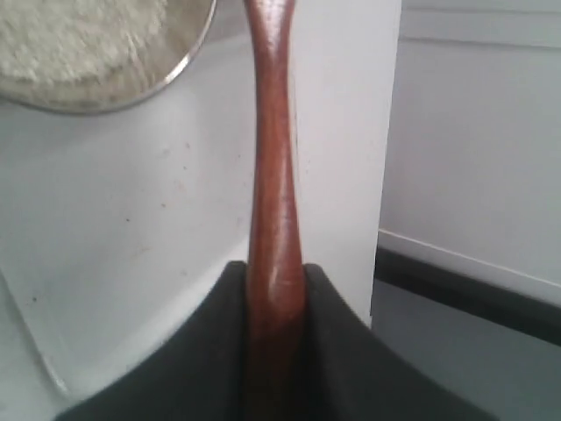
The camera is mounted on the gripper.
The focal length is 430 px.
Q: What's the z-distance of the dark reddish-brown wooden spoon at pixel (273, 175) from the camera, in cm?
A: around 10cm
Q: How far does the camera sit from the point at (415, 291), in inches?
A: around 47in
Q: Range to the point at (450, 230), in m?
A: around 1.07m
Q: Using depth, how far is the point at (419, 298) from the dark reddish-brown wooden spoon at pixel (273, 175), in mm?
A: around 1156mm
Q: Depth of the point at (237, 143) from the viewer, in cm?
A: around 36cm
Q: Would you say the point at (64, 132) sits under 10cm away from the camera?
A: no
